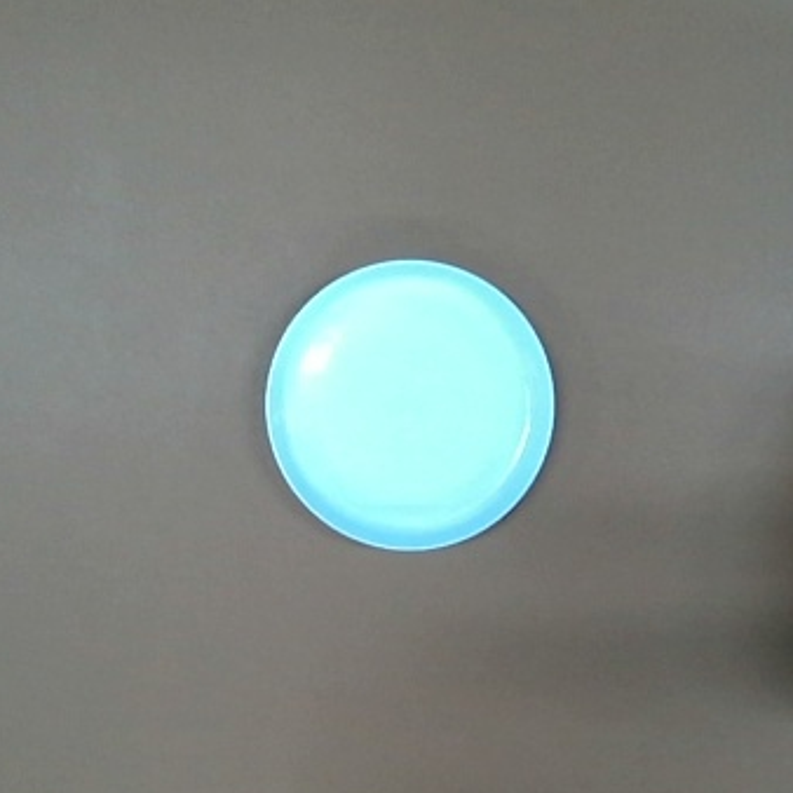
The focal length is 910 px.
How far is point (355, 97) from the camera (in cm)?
57.6
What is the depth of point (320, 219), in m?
0.586
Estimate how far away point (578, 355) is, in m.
0.604
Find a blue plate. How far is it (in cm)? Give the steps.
Pixel: (411, 407)
Edges: (410, 261), (410, 550)
Span in the image = 550 - 261 = 289 px
Actual span ~ 18.6 cm
Distance = focal length * actual span / span in the image = 910 * 18.6 / 289 = 58.6 cm
